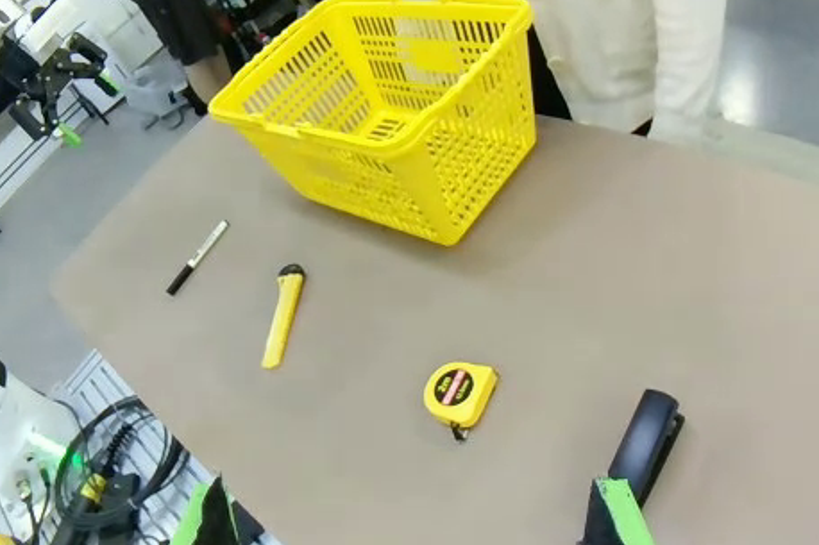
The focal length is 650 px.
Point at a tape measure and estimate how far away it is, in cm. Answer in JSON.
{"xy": [460, 388], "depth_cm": 58.3}
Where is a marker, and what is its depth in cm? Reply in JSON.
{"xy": [197, 254], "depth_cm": 101.5}
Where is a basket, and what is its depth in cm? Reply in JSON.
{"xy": [383, 108], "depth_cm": 91.4}
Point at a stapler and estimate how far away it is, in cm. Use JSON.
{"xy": [650, 445], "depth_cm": 44.9}
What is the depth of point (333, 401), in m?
0.716
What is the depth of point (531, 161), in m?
0.769
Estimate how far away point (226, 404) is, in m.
0.794
